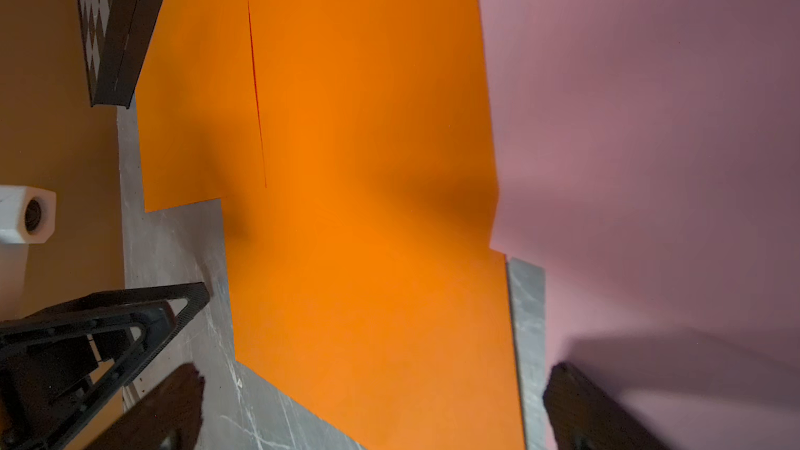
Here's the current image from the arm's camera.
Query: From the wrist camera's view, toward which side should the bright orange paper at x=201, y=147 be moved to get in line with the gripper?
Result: right
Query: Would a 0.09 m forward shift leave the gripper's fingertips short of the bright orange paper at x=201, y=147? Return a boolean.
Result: true
